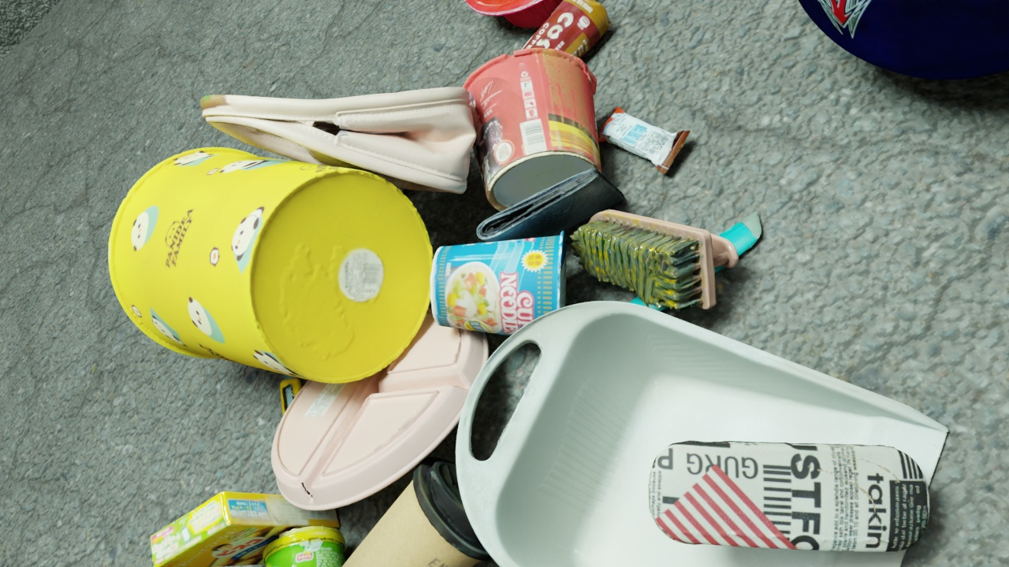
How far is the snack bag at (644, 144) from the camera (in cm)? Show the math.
Edge pixels: (607, 117), (678, 154)
True span ≈ 7.6 cm
Apparent span = sqrt((678 - 607)^2 + (154 - 117)^2) = 80 px
Focal length ≈ 720 px
Distance from the camera = focal length * true span / apparent span = 720 * 7.6 / 80 = 68.4 cm
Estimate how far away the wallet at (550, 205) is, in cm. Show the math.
Edge pixels: (481, 241), (606, 178)
True span ≈ 12.7 cm
Apparent span = sqrt((606 - 481)^2 + (241 - 178)^2) = 140 px
Distance from the camera = focal length * true span / apparent span = 720 * 12.7 / 140 = 65.3 cm
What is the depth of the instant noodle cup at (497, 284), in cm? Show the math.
Edge pixels: (430, 284), (564, 284)
True span ≈ 11.5 cm
Apparent span = 564 - 430 = 134 px
Distance from the camera = focal length * true span / apparent span = 720 * 11.5 / 134 = 61.8 cm
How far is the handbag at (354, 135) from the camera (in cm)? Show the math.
Edge pixels: (205, 119), (474, 119)
True span ≈ 25.0 cm
Apparent span = 474 - 205 = 269 px
Distance from the camera = focal length * true span / apparent span = 720 * 25.0 / 269 = 66.9 cm
